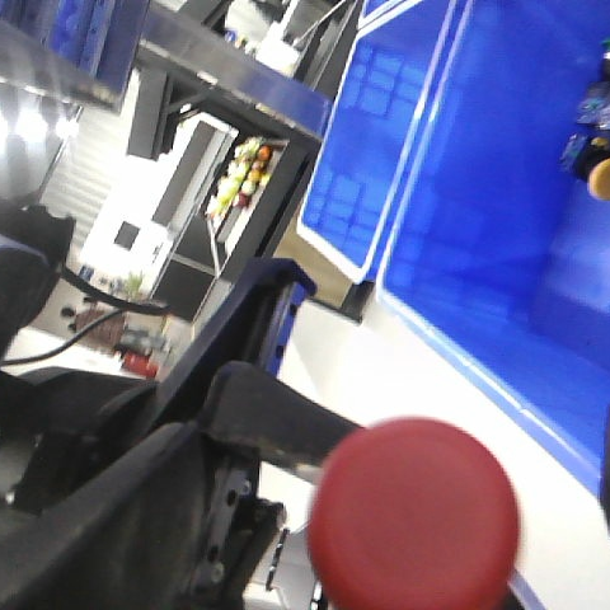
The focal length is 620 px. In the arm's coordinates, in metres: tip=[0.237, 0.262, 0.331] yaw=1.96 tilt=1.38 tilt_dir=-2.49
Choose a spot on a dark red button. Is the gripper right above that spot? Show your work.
Dark red button: pixel (414, 520)
Where the gripper would land: (405, 462)
Gap right in the image ≈ 0.001 m
Gap up in the image ≈ -0.012 m
Image right, in the arm's axes = (cos(yaw), sin(yaw)) = (cos(1.96), sin(1.96)) = (-0.379, 0.925)
Image up, in the arm's axes = (-sin(yaw), cos(yaw)) = (-0.925, -0.379)
Move = gap right × image right + gap up × image up = 0.001 × (-0.379, 0.925) + (-0.012) × (-0.925, -0.379) = (0.011, 0.005) m
New position = tip + move = (0.237, 0.262) + (0.011, 0.005) = (0.248, 0.267) m
Length of the move = √(0.011² + 0.005²) = 0.012 m
Lined up (within 0.02 m)? 0.012 < 0.02, so yes
